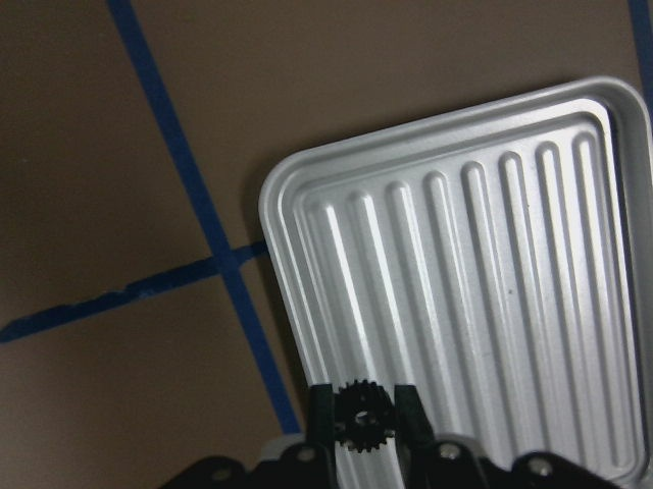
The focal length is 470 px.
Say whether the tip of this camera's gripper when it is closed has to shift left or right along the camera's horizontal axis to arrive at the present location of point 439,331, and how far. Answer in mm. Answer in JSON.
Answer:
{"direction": "right", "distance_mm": 49}

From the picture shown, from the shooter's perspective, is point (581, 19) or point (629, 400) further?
point (629, 400)

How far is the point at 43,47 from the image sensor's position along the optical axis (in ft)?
0.700

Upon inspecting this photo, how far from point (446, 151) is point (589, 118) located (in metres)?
0.076

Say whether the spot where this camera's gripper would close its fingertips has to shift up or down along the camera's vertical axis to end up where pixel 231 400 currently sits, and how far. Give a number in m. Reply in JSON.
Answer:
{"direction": "down", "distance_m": 0.028}

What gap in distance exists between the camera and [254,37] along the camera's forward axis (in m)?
0.221

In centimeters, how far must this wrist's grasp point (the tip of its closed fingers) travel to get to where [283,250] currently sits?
10.0

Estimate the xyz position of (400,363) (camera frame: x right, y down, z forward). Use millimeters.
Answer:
(40, 65, 261)

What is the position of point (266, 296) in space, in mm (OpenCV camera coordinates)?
(-32, 27, 248)

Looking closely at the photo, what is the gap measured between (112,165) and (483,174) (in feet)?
0.601

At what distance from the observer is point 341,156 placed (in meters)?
0.234

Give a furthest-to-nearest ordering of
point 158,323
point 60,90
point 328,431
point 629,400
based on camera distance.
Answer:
point 629,400 > point 158,323 > point 60,90 > point 328,431

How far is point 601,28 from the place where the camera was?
235 millimetres

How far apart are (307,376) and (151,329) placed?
0.279 ft

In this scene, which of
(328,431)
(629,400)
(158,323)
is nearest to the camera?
(328,431)

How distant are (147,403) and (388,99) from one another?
0.203 metres

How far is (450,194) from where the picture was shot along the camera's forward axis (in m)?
0.244

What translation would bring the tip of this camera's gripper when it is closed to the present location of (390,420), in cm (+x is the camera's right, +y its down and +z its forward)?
(0.8, -0.1, -0.6)

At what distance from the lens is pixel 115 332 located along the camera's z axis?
0.801 ft

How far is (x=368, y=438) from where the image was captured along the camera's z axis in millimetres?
152

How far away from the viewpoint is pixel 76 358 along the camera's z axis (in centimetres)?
24.5

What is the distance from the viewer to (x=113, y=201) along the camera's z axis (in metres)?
0.231

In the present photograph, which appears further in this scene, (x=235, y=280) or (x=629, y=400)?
(x=629, y=400)

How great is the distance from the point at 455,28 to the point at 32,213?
223mm

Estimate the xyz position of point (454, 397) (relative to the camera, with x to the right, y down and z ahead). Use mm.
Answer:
(71, 87, 269)

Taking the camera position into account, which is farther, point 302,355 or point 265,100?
point 302,355

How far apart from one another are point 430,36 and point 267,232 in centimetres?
12.3
